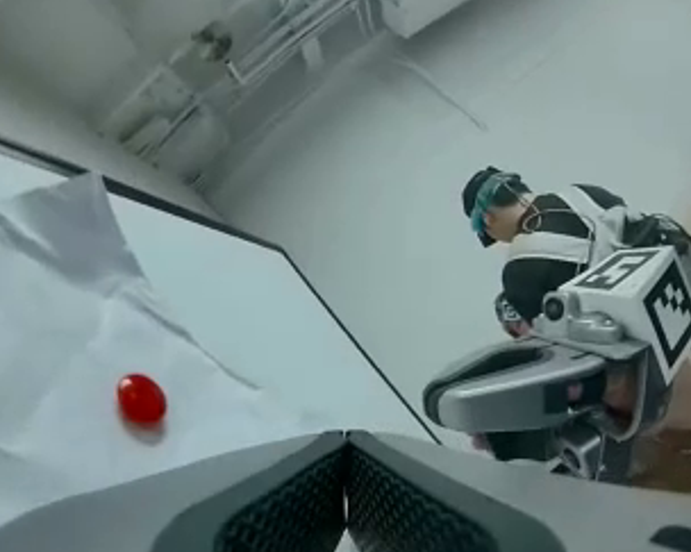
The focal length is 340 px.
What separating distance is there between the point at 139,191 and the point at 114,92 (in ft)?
5.326

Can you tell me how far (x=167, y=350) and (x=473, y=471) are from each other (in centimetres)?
20.5

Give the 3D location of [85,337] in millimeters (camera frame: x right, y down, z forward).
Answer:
(-144, 35, 162)

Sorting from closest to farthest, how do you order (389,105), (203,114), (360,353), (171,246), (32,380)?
(32,380) → (171,246) → (360,353) → (203,114) → (389,105)

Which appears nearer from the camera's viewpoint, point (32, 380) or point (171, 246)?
point (32, 380)

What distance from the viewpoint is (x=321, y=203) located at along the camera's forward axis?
2.287 m

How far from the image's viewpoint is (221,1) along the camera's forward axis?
1.445 metres

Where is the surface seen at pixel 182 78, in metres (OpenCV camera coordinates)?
(-0.868, -1.051, 1.566)

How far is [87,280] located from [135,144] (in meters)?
1.900

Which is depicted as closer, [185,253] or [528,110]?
[185,253]

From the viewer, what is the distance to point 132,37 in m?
1.262

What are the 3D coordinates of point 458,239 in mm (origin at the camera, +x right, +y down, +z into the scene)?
(717, -229, 2119)

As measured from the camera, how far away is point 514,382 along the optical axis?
0.176m

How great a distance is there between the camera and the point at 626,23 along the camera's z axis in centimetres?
199.0

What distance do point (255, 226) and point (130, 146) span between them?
0.959m

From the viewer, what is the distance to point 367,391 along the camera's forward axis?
512 millimetres

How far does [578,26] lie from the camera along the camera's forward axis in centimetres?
206.6

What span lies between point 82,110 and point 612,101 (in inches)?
131.91

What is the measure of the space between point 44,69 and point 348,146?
1.830 m

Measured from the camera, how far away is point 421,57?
2.280 meters

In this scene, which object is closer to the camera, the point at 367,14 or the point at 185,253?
the point at 185,253

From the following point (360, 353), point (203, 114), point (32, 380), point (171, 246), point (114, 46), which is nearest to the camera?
point (32, 380)

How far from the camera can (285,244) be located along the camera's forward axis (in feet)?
7.472
